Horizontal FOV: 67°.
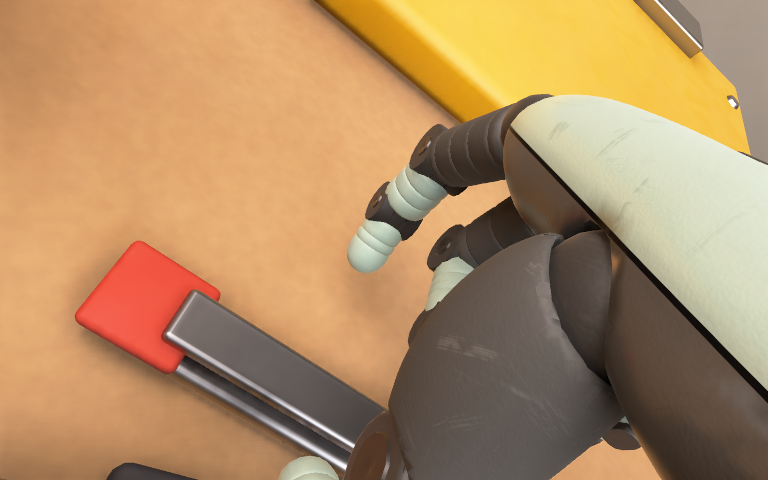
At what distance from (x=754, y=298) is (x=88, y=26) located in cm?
21.9

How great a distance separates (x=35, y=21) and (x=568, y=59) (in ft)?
0.933

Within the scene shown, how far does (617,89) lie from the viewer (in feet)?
1.245

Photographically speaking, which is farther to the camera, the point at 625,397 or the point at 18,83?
the point at 18,83

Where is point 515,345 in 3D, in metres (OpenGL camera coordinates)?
(0.017, -0.014, -0.075)

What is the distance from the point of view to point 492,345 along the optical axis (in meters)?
0.077

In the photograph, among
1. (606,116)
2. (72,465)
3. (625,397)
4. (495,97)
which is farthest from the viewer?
(495,97)

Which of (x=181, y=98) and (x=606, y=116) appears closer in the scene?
(x=606, y=116)

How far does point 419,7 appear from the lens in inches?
10.95

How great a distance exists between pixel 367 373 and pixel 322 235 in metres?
0.055

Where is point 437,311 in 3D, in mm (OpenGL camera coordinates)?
(8, -11, -88)

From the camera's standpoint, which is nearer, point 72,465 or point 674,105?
point 72,465

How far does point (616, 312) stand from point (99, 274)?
5.83 inches

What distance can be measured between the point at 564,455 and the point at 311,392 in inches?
4.13

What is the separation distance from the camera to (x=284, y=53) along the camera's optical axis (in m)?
0.255

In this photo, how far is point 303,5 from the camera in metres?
0.278

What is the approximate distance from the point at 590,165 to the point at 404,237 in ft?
0.335

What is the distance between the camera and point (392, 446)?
94 mm

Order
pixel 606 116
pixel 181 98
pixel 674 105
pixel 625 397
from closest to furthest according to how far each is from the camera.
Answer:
pixel 625 397
pixel 606 116
pixel 181 98
pixel 674 105

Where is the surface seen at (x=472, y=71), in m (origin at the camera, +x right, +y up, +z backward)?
(0.044, 0.084, -0.285)

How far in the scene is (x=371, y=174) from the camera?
0.829 feet

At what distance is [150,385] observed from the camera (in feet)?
0.530

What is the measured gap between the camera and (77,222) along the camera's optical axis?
170 mm
